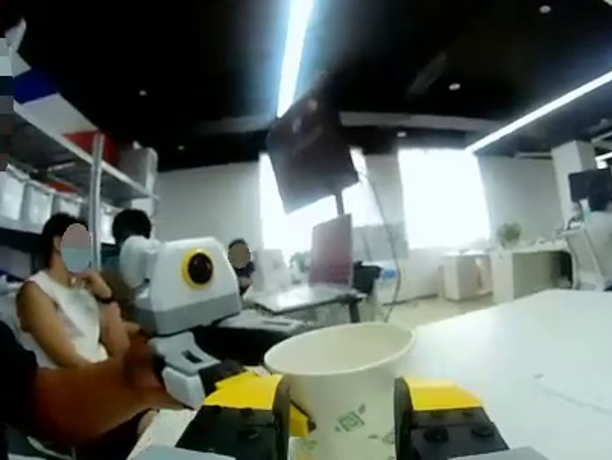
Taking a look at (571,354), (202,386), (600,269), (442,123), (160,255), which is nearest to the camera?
(202,386)

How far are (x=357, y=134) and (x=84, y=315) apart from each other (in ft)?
15.280

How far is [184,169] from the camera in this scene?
5.039 m

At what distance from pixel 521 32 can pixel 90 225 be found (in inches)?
156.33

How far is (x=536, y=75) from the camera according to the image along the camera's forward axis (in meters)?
2.810

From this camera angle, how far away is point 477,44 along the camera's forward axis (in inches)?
97.98

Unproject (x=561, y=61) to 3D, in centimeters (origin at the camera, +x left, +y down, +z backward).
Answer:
(-278.8, -193.2, -238.2)

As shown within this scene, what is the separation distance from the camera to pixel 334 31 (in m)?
2.453

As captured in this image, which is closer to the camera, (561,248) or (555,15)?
(555,15)

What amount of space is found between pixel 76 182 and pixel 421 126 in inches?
182.34

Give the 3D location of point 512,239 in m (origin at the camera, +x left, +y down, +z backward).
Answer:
(-2.932, 0.125, -3.928)

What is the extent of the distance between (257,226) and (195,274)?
4.774 metres

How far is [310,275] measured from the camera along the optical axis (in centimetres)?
125.6

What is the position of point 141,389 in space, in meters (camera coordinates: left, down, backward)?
(0.150, 0.140, -0.236)

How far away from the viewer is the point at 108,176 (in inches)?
91.27

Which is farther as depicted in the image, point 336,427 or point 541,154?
point 541,154

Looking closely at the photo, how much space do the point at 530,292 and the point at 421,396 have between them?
4.111m

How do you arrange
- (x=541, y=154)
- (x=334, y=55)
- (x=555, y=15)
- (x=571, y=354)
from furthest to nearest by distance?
1. (x=541, y=154)
2. (x=334, y=55)
3. (x=555, y=15)
4. (x=571, y=354)

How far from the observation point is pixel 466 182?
215.37 inches

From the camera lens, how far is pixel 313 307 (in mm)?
885

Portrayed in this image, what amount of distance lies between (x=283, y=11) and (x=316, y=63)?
89.3 centimetres

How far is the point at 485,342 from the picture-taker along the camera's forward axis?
600 millimetres

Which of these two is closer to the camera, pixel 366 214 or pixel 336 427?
pixel 336 427
